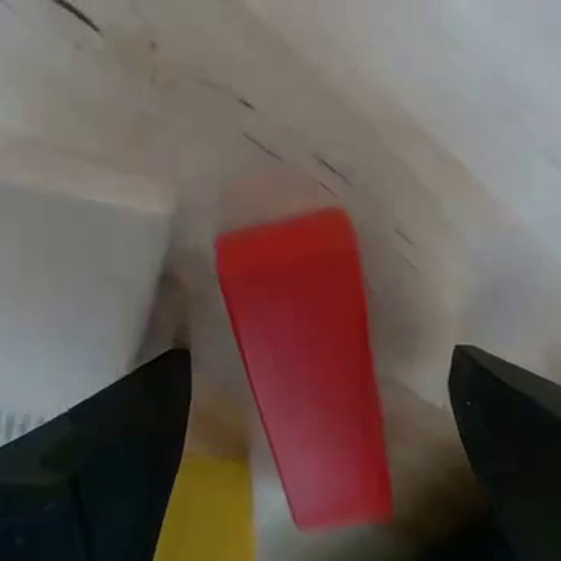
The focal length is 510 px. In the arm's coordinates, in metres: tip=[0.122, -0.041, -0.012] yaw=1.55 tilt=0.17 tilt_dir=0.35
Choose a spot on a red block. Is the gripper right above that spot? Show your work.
Red block: pixel (303, 366)
Spot straight below the gripper: (321, 372)
Error right in the image ≈ -0.005 m
Error up in the image ≈ 0.009 m
Image right, in the arm's axes = (cos(yaw), sin(yaw)) = (cos(1.55), sin(1.55)) = (0.021, 1.000)
Image up, in the arm's axes = (-sin(yaw), cos(yaw)) = (-1.000, 0.021)
Move = error right × image right + error up × image up = -0.005 × (0.021, 1.000) + 0.009 × (-1.000, 0.021) = (-0.009, -0.005) m
New position = tip + move = (0.122, -0.041) + (-0.009, -0.005) = (0.113, -0.046) m
Length of the move = √((-0.009)² + (-0.005)²) = 0.010 m
Lined up (within 0.02 m)? 0.010 < 0.02, so yes
